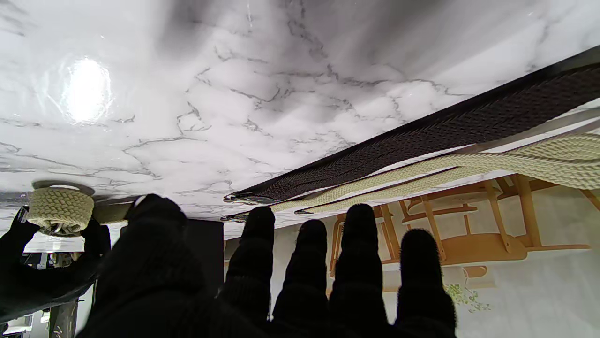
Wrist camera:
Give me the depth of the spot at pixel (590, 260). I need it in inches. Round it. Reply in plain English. Around 17 inches.
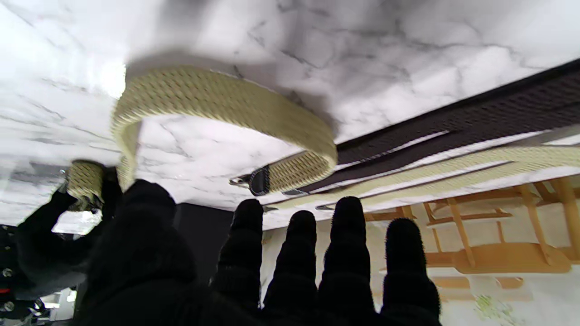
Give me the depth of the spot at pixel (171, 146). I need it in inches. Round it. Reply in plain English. Around 9 inches.
